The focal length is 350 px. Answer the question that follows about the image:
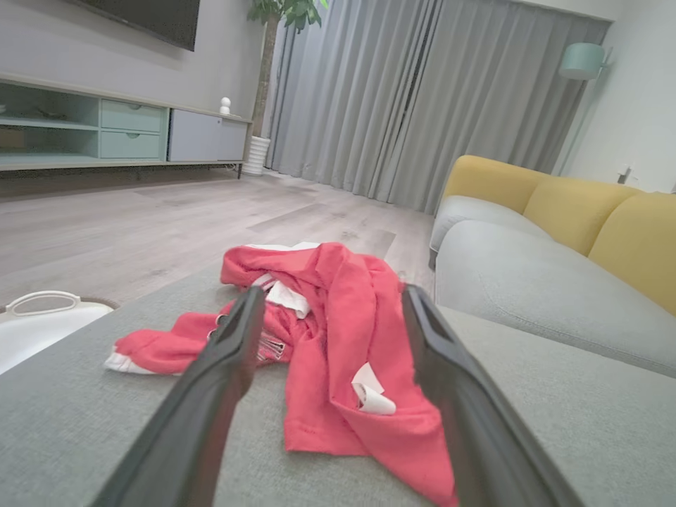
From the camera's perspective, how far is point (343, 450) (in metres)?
0.218

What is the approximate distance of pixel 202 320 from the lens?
28.2 centimetres

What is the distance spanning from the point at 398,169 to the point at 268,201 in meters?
1.744

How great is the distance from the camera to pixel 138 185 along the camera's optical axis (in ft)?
6.794

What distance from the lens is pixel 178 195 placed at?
2.080 metres

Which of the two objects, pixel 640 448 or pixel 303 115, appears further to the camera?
pixel 303 115

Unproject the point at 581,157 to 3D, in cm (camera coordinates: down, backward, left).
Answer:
(-75.9, -273.8, -192.6)

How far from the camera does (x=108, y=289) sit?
983mm

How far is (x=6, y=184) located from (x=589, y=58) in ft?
12.458

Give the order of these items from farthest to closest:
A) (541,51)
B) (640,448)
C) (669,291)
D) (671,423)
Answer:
(541,51)
(669,291)
(671,423)
(640,448)

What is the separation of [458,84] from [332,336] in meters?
3.735

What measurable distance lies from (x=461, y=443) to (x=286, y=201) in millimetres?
2649

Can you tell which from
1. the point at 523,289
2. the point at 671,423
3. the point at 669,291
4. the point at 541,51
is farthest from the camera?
the point at 541,51

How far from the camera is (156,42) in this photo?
221.7 centimetres

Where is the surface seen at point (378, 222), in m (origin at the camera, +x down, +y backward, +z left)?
(-0.234, -2.677, -0.313)

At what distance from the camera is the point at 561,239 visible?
1.798 meters

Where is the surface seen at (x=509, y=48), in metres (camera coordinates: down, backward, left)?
(-1.884, -3.208, -1.573)

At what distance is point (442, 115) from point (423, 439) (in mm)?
3711

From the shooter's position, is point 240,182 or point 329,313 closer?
point 329,313

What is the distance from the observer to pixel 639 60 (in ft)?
7.483

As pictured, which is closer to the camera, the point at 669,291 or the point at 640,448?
the point at 640,448

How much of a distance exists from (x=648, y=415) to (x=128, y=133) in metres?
2.201

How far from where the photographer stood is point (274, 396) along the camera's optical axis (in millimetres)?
251
